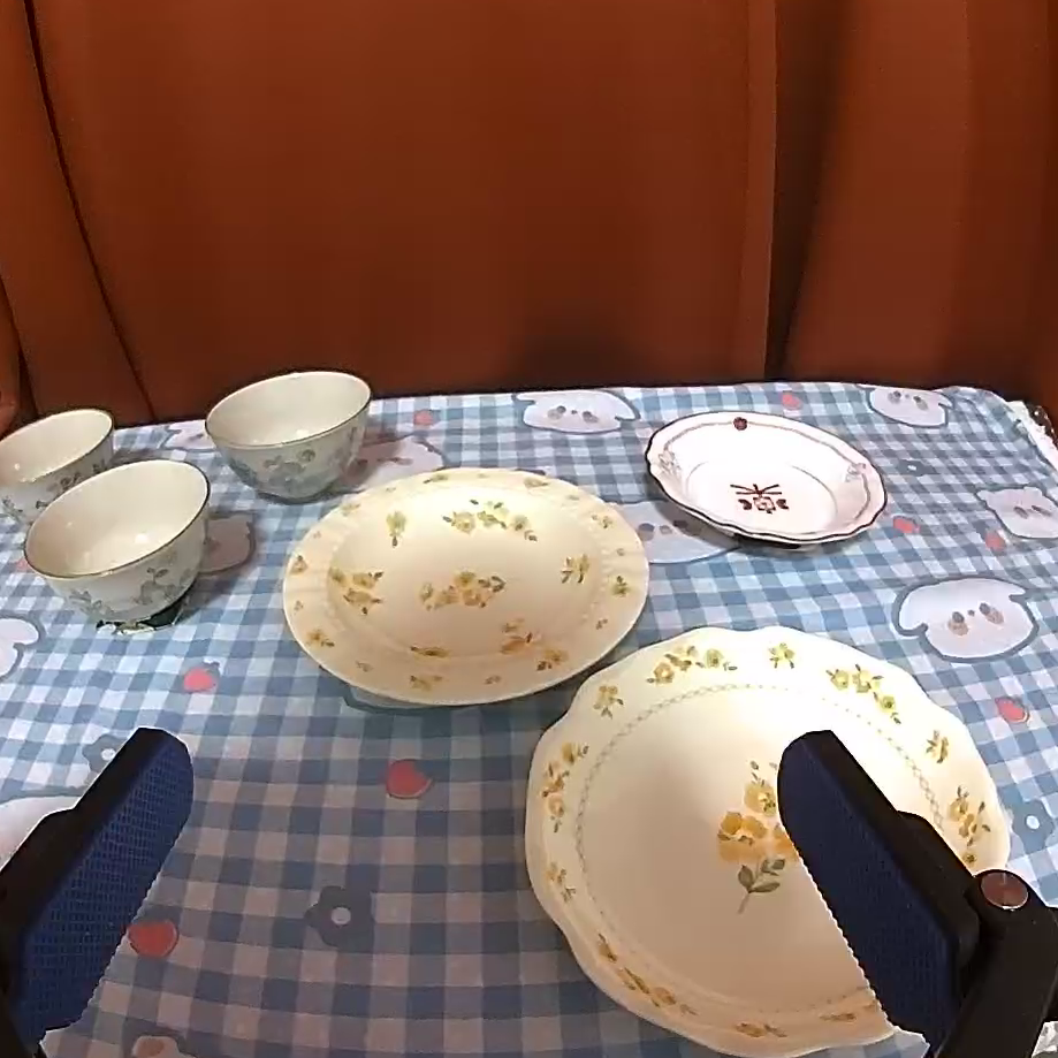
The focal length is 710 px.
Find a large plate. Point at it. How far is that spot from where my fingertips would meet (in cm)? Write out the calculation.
Where the fingertips would meet: pixel (489, 730), depth ≈ 12.9 cm
Large plate: pixel (459, 584), depth ≈ 42.9 cm
Forward = object depth - fingertip depth = 42.9 - 12.9 = 30.0 cm
Right of the fingertips ≈ -1.5 cm
Down from the fingertips ≈ -0.7 cm
Total distance = sqrt(forward^2 + right^2 + down^2) = sqrt(30.0^2 + (-1.5)^2 + (-0.7)^2) = 30.0 cm
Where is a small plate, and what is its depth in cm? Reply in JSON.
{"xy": [753, 476], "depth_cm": 51.4}
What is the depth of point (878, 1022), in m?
0.178
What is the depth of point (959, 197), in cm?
51.7
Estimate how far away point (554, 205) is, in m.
0.540
